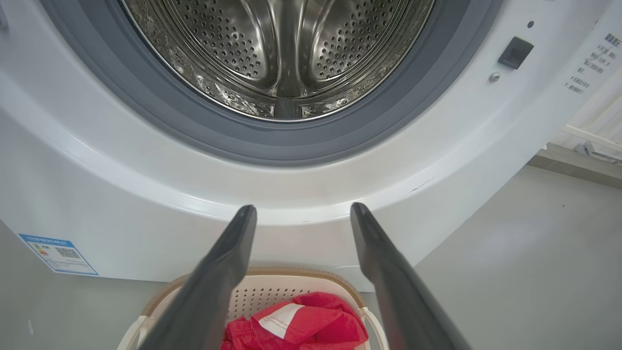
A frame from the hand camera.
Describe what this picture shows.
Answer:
A gripper points toward the open front of a white washing machine, with a laundry basket holding red and white fabric on the grey floor below.
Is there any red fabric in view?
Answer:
Yes, there is some red fabric in view.
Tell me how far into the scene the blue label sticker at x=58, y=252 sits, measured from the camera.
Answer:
~0.316 meters.
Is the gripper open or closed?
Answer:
It is open.
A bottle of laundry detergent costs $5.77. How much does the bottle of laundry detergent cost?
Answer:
The bottle of laundry detergent costs $5.77.
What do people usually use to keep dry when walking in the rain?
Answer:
An umbrella or raincoat
